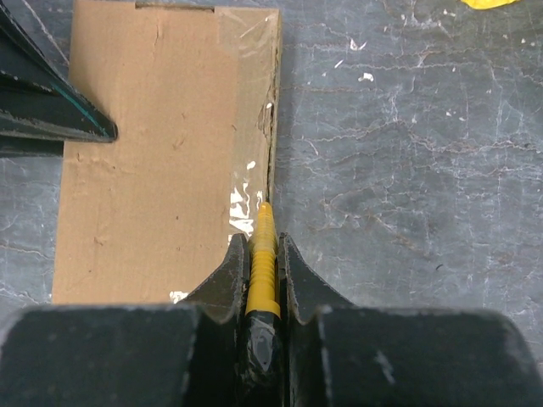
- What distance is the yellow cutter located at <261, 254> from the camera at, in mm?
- Close to 121mm.
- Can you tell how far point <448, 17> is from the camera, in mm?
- 240mm or so.
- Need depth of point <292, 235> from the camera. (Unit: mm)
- Depth: 236mm.
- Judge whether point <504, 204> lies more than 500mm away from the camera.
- No.
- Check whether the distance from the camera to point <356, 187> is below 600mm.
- Yes.
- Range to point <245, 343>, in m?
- The depth is 0.079m.
